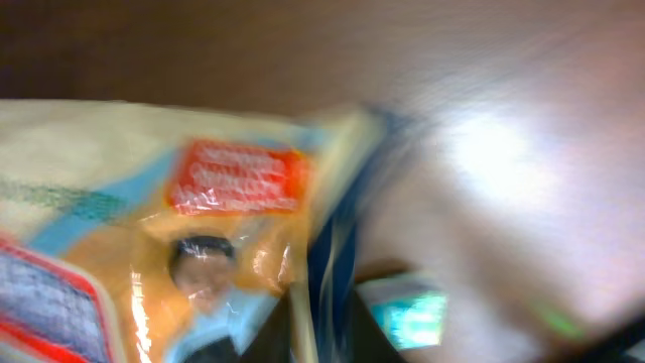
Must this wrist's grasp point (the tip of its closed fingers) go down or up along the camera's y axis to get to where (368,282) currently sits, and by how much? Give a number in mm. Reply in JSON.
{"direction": "down", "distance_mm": 40}

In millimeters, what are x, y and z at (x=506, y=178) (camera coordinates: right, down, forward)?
(140, -3, 248)

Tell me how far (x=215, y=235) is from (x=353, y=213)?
0.292ft

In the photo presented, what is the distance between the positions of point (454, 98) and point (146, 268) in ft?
0.716

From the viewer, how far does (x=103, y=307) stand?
193 mm

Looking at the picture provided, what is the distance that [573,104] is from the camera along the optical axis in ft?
0.794

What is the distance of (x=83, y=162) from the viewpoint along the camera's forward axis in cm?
16.4

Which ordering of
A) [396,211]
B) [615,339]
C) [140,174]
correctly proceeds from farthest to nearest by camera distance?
[615,339]
[396,211]
[140,174]

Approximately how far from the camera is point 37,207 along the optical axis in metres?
0.164

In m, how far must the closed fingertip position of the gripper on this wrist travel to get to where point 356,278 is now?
0.152

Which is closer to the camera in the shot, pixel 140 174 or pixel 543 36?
pixel 140 174

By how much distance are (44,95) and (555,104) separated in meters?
0.313

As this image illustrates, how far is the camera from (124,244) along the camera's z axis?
0.603 ft

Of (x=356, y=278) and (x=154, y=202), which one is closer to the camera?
(x=154, y=202)

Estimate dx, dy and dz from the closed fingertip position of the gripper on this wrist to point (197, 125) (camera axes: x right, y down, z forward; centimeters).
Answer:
(-6.7, -6.4, 7.9)

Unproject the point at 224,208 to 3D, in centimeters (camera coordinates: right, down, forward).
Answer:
(-5.8, 1.5, 19.2)

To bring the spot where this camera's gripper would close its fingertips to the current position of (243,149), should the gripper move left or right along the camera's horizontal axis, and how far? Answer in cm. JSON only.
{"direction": "left", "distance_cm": 4.4}

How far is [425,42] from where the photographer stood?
0.194 meters

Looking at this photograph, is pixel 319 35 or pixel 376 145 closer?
pixel 319 35

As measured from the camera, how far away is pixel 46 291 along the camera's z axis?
0.180 metres

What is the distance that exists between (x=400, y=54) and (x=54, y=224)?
211 mm

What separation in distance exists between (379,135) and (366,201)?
45mm

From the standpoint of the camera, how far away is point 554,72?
0.227 metres

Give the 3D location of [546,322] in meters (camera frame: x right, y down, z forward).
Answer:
(0.226, 0.142, 0.328)

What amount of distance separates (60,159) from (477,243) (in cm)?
28.1

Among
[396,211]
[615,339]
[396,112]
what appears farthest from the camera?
[615,339]

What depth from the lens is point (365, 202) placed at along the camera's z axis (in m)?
0.220
